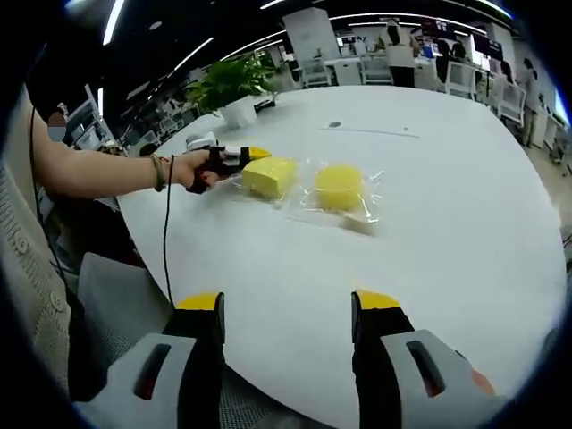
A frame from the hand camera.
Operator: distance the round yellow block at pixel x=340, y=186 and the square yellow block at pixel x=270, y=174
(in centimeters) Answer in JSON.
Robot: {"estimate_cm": 13.2}
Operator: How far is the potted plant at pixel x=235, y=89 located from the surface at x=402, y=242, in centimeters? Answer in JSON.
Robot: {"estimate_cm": 77.1}
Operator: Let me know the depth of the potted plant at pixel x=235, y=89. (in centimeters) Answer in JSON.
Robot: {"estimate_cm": 63.3}
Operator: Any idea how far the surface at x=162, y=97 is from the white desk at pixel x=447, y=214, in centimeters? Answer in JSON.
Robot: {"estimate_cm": 662.7}
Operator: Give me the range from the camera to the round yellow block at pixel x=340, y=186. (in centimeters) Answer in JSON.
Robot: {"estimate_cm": 27.9}
